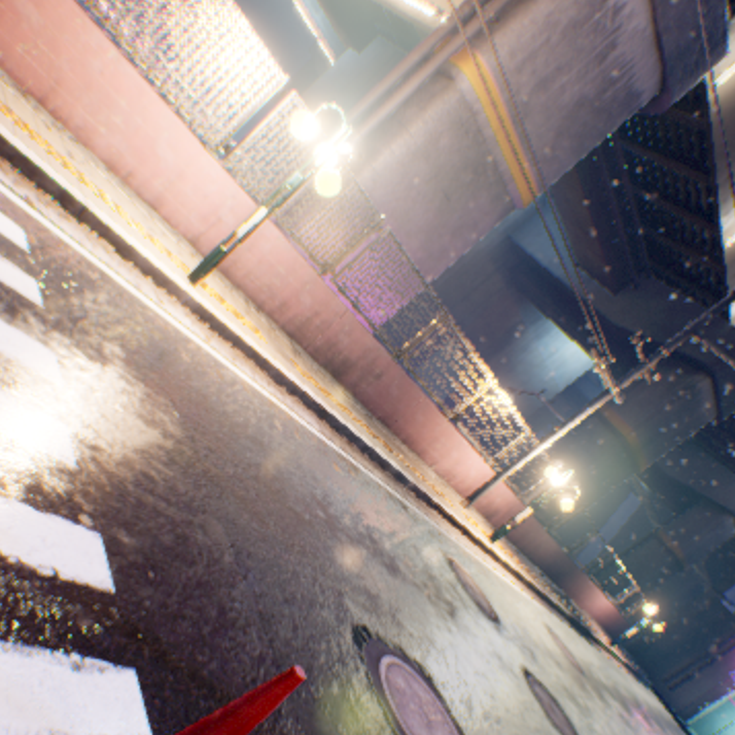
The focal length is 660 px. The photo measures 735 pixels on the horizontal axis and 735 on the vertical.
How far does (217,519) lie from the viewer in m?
4.10

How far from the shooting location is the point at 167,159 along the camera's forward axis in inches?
325

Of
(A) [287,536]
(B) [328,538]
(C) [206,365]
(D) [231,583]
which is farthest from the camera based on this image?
(C) [206,365]

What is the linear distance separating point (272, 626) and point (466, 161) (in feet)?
33.7

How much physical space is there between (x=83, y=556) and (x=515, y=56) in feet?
36.3

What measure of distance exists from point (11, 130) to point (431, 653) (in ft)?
19.3

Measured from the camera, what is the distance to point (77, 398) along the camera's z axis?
374cm

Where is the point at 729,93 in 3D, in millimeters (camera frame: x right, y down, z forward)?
(7614, -5596, 15268)

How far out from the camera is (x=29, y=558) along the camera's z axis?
2432mm

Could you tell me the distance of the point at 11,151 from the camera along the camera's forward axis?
5629 millimetres

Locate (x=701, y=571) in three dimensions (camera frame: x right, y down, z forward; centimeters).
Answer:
(2705, 1685, 5264)

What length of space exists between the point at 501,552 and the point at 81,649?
13.9 metres

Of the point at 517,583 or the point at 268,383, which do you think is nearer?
the point at 268,383

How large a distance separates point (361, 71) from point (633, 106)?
20796mm

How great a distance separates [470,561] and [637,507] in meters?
59.2

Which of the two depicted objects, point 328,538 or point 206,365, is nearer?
point 328,538

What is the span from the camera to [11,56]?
22.9ft

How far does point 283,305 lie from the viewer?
403 inches

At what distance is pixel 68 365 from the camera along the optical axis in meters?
3.97

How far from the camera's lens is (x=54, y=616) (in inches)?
90.9

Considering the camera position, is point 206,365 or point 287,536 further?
point 206,365

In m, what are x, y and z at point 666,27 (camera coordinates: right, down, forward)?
(5.04, -5.61, 12.41)

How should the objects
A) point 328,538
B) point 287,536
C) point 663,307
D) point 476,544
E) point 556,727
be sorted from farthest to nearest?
point 663,307 > point 476,544 > point 556,727 > point 328,538 > point 287,536
